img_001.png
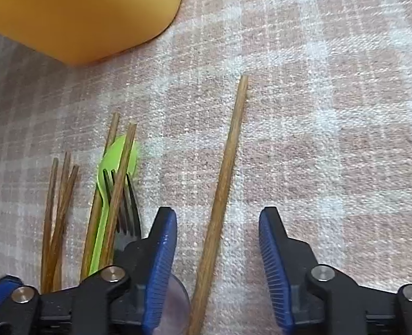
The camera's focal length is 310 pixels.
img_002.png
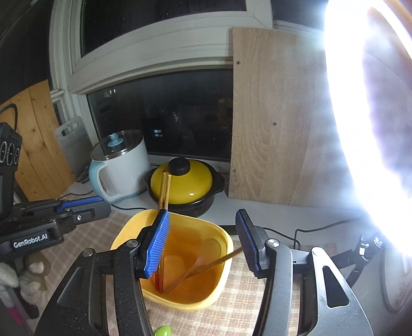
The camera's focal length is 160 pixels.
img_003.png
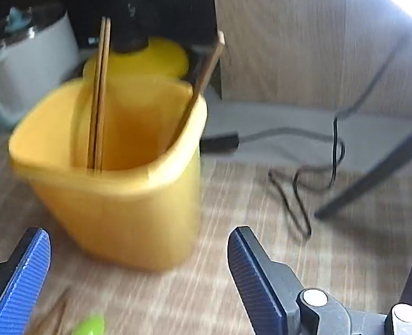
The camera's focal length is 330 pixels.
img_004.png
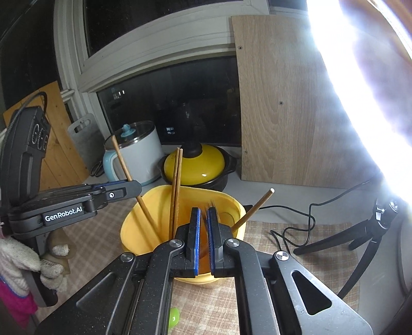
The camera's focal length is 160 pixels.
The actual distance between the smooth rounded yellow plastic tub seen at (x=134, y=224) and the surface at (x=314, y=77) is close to 411 millimeters.
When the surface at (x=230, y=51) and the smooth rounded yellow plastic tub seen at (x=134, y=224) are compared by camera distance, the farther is the surface at (x=230, y=51).
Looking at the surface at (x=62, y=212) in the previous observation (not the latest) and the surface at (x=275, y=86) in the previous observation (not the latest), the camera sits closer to the surface at (x=62, y=212) in the previous observation (not the latest).
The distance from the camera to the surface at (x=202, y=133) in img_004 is 516 millimeters.
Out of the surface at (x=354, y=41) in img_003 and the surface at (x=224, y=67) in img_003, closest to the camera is the surface at (x=354, y=41) in img_003.
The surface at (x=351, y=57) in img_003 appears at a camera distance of 396 millimeters.
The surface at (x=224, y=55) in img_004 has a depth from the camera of 320 millimeters.
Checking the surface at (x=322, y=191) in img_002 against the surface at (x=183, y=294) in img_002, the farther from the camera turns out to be the surface at (x=322, y=191) in img_002.
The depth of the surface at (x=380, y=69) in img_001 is 124 millimeters.
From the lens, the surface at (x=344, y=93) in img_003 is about 430 millimeters away.
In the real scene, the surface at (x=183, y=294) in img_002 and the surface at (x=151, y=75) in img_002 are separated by 537 millimeters, point to point.
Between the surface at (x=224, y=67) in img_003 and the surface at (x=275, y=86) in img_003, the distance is 77 millimeters.
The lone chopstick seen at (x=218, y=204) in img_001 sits 148 millimeters from the camera.
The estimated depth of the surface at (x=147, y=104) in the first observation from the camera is 182 millimeters.
